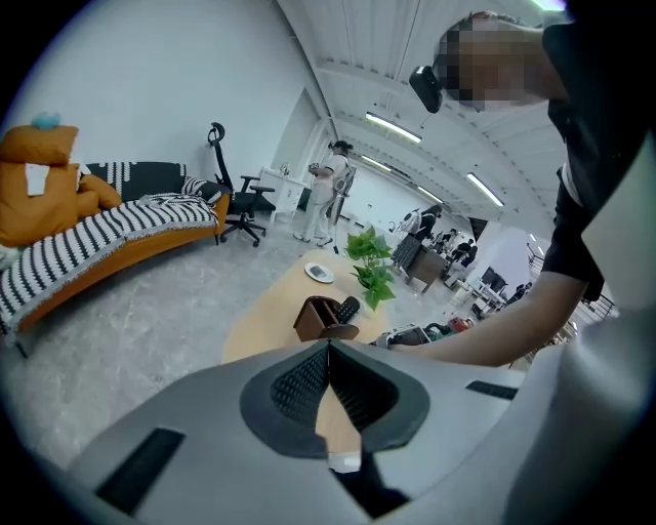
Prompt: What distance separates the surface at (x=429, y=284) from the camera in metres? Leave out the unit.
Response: 2.57

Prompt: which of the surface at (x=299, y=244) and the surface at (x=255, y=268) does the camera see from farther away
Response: surface at (x=299, y=244)

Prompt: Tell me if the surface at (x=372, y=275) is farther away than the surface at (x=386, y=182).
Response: No.

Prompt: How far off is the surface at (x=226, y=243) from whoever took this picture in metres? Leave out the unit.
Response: 1.40

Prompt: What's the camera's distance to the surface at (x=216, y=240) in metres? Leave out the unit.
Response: 1.29

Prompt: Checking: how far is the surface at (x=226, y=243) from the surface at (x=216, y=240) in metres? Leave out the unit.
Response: 0.11

